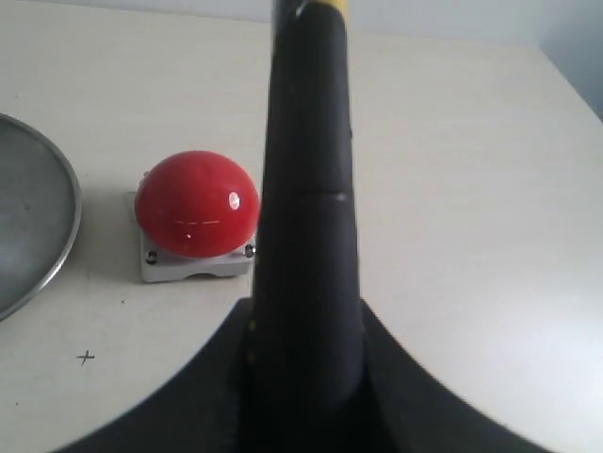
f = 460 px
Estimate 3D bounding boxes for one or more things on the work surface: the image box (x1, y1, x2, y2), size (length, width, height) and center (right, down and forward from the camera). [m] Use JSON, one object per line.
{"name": "red dome push button", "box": [134, 151, 259, 281], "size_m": [0.084, 0.070, 0.075], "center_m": [-0.079, -0.005, 0.346]}

